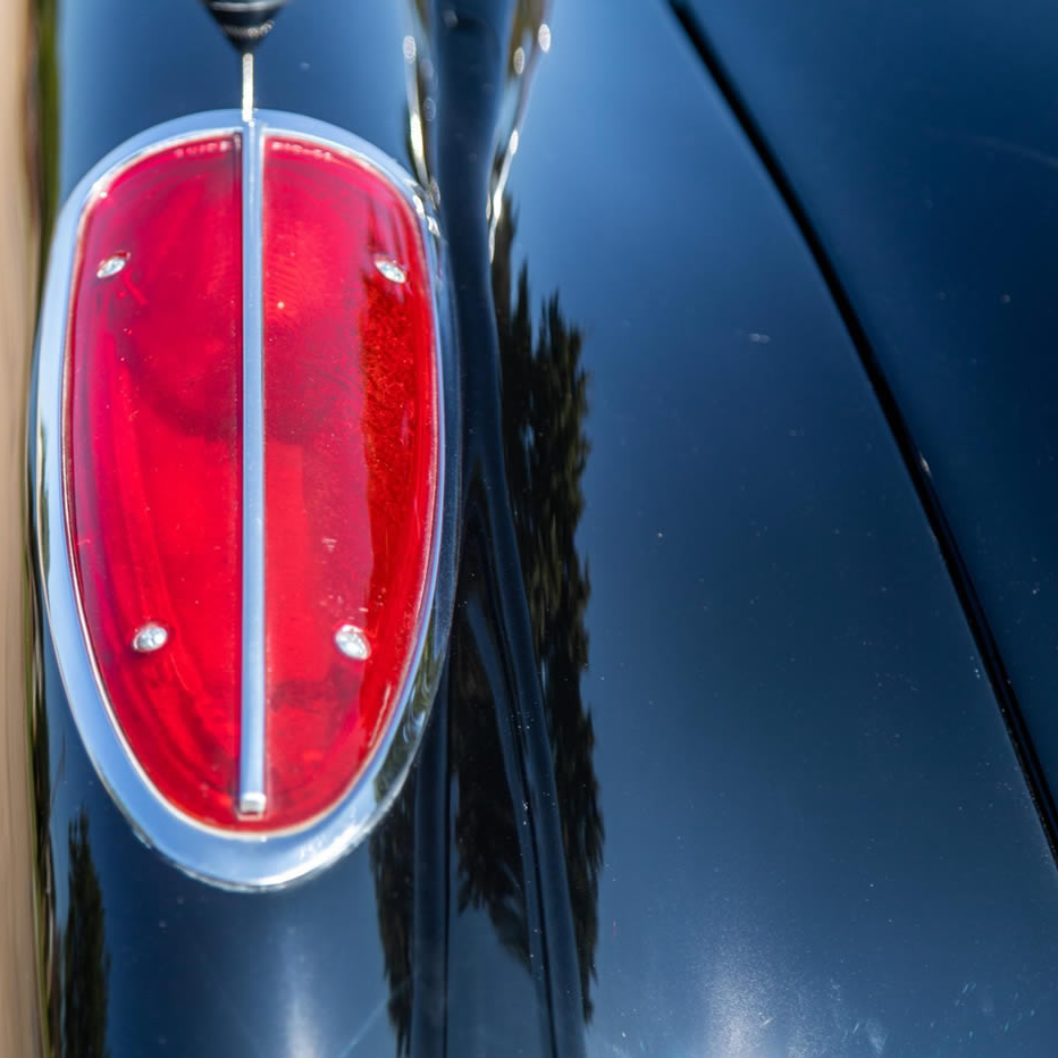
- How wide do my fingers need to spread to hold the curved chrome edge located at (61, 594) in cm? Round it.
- Roughly 11 cm
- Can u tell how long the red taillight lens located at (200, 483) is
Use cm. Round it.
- Roughly 18 cm
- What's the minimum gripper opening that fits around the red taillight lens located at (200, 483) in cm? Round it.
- Roughly 10 cm
